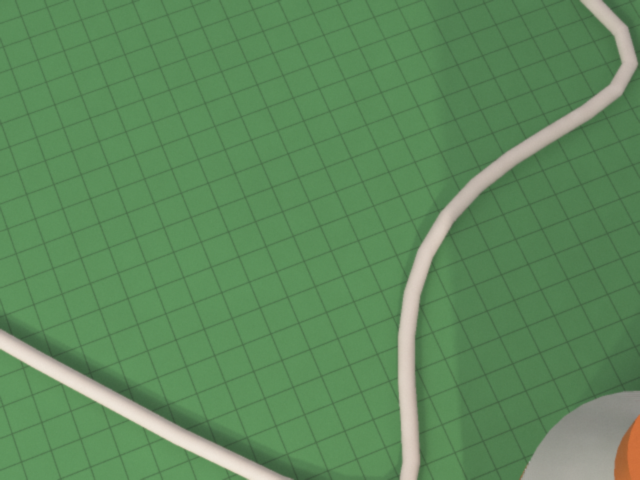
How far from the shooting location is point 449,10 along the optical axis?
0.48 meters

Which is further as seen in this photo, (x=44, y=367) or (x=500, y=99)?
(x=500, y=99)

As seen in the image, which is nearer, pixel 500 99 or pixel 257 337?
pixel 257 337

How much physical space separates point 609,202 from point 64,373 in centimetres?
18.4

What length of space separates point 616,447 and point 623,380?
156 millimetres

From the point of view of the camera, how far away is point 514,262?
1.455ft

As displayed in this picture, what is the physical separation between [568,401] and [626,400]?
0.13 m

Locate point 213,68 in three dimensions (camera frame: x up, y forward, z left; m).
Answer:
(0.059, 0.472, 0.036)

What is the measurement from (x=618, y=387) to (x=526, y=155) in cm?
8.2

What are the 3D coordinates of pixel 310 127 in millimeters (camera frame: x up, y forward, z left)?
(38, 463, 3)

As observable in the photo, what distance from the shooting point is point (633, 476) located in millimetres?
253

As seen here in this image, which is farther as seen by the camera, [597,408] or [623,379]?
[623,379]

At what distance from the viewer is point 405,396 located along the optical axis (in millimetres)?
421

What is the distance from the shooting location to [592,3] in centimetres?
47.6

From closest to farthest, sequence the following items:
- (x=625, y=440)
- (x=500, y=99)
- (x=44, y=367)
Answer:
(x=625, y=440), (x=44, y=367), (x=500, y=99)

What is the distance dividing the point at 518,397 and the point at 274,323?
8.0cm

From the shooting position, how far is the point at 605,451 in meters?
0.28

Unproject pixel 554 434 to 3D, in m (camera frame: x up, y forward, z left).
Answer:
(-0.043, 0.303, -0.052)

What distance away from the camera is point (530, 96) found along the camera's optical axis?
0.47m

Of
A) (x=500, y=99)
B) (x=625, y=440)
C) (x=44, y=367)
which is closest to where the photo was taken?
(x=625, y=440)

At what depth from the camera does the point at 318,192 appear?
0.45 m

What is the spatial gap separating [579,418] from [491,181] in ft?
0.53

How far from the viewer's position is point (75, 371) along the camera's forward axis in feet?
1.40
